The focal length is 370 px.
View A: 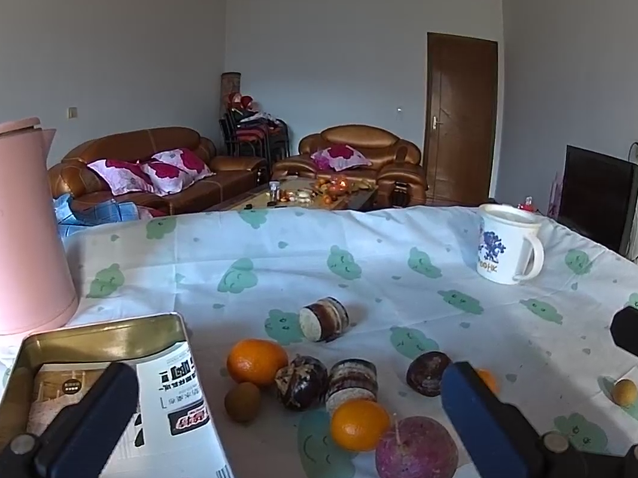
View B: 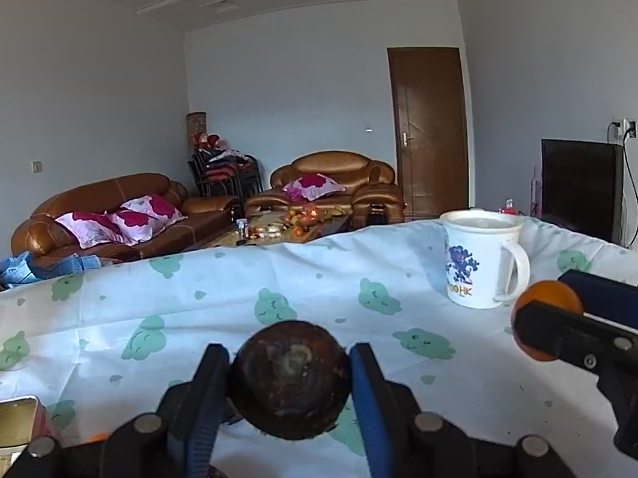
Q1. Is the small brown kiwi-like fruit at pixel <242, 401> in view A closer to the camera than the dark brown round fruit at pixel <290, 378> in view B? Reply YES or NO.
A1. NO

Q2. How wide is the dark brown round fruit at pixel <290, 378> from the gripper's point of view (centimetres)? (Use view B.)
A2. about 3.8cm

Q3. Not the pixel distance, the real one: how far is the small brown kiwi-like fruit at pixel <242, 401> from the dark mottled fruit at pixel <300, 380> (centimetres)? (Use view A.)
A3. about 4.4cm

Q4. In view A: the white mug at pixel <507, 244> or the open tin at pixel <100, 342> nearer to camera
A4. the open tin

